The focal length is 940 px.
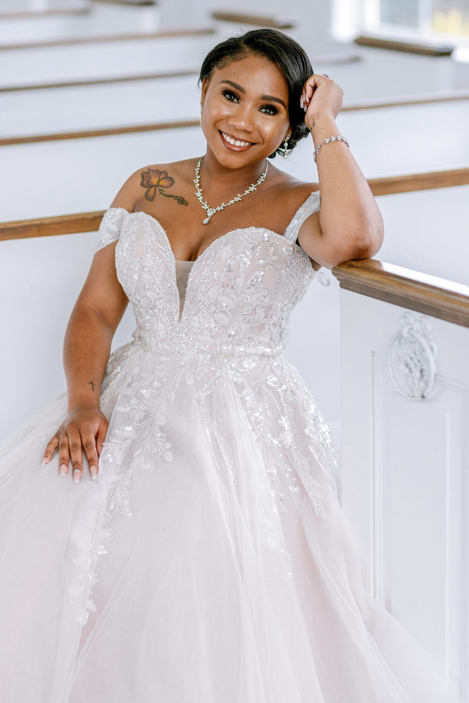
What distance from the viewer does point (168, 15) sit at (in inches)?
284

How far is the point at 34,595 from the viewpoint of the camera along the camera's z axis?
1.43 m

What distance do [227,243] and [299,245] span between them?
13cm

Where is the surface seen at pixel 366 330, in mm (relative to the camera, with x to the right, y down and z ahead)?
(220, -35, 1579)

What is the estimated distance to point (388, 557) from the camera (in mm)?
1595

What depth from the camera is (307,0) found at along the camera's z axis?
19.1 feet

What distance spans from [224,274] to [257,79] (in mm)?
360

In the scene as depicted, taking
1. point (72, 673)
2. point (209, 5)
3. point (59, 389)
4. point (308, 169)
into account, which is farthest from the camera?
point (209, 5)

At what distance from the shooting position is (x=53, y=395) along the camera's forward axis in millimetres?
2233

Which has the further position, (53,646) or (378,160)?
(378,160)

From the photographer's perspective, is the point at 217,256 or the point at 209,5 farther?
the point at 209,5

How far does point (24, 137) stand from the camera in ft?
9.19

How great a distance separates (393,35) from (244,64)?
12.8ft

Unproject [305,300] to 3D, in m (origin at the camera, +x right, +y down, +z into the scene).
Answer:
(0.18, -0.13, 2.34)

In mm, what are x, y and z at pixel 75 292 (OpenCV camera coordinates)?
(-374, -137, 2209)

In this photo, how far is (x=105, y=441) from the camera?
1.67 meters

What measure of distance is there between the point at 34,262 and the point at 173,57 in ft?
10.1

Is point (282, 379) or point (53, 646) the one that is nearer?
point (53, 646)

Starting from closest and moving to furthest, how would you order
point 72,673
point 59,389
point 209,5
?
1. point 72,673
2. point 59,389
3. point 209,5

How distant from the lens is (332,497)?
1.63m

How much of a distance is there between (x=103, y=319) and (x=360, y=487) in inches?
25.0

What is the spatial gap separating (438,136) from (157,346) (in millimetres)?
2012

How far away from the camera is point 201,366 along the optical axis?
5.73 feet
